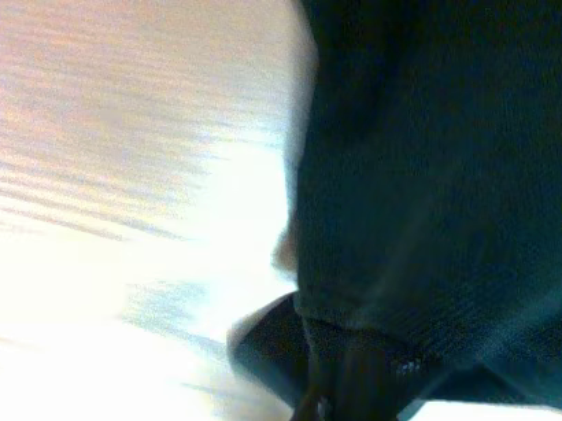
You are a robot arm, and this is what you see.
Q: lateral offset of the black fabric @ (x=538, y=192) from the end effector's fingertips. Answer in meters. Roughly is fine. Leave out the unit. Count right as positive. 0.08
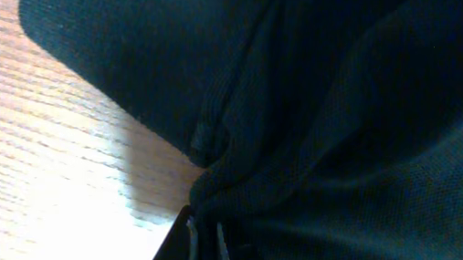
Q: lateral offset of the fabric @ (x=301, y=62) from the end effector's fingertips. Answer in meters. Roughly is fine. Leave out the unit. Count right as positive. 0.03
